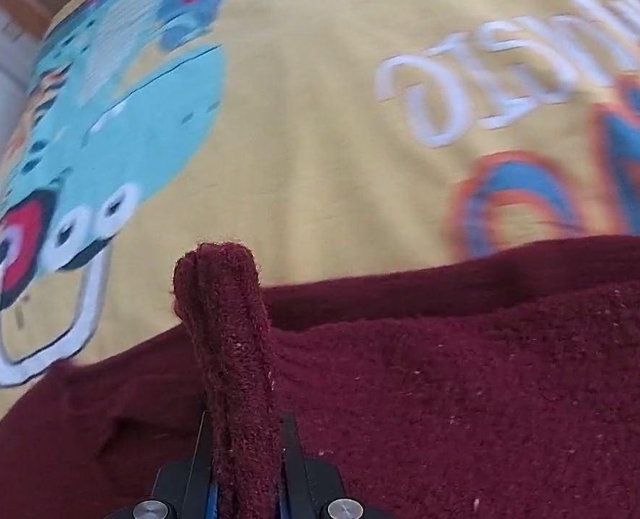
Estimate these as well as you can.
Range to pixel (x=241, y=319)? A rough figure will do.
Its depth is about 0.10 m.
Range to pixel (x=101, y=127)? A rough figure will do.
Its depth is about 0.60 m.
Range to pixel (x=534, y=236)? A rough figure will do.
Its depth is about 0.23 m.
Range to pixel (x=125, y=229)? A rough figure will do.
Its depth is about 0.41 m.
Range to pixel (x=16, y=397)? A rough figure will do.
Its depth is about 0.37 m.
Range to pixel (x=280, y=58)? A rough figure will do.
Its depth is about 0.44 m.
